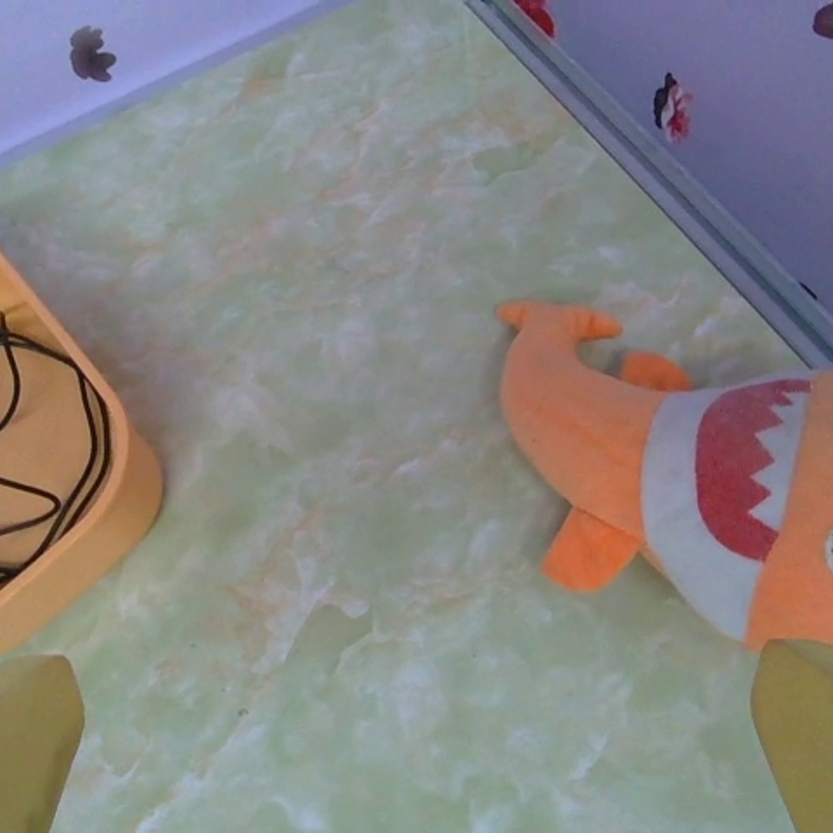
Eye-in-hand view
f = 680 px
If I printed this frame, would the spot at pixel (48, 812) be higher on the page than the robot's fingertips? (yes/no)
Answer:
no
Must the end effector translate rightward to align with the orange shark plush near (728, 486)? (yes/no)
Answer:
yes
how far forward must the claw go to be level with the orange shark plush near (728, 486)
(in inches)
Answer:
5.7
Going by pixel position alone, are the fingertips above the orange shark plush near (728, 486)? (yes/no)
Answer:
no
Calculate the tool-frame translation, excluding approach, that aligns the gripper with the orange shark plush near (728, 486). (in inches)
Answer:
right by 4.7 / down by 2.2
